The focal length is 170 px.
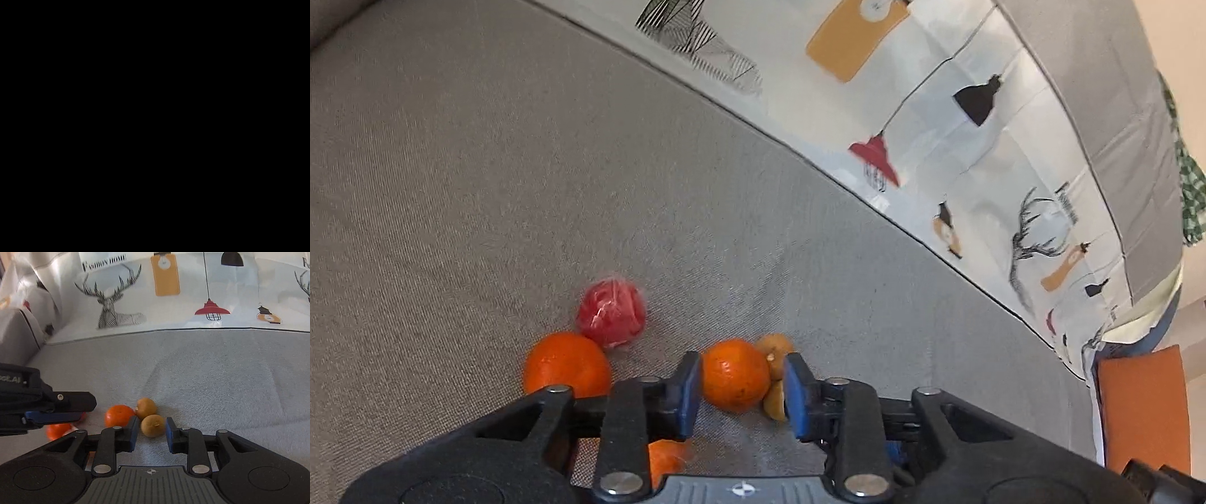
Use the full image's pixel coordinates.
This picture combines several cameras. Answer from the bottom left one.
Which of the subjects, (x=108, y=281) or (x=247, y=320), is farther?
(x=108, y=281)

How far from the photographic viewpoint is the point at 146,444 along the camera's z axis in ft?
0.60

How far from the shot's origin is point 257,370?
22.0 centimetres

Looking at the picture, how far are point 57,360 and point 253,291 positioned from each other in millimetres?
498

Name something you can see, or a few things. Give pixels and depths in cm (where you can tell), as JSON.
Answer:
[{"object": "brown fruit", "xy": [152, 425], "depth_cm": 18.1}, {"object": "red fruit", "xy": [83, 416]}]

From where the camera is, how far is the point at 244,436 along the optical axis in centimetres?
16.5

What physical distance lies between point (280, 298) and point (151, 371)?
394 mm

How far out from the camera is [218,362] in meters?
0.24

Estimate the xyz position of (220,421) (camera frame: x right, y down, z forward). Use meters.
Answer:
(0.079, 0.051, 0.185)

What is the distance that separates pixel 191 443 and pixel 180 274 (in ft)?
1.28

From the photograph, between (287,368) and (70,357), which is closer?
(287,368)

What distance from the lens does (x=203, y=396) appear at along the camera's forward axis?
0.21 metres

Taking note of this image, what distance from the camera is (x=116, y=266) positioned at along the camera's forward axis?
355 millimetres

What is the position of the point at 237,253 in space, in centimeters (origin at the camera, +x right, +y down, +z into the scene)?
(19.9, -30.2, 28.2)

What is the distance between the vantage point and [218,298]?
35.2 cm

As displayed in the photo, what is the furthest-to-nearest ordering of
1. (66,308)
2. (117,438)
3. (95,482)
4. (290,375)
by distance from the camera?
(66,308), (290,375), (117,438), (95,482)

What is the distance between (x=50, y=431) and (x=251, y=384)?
28.4cm

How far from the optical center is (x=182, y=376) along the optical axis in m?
0.24
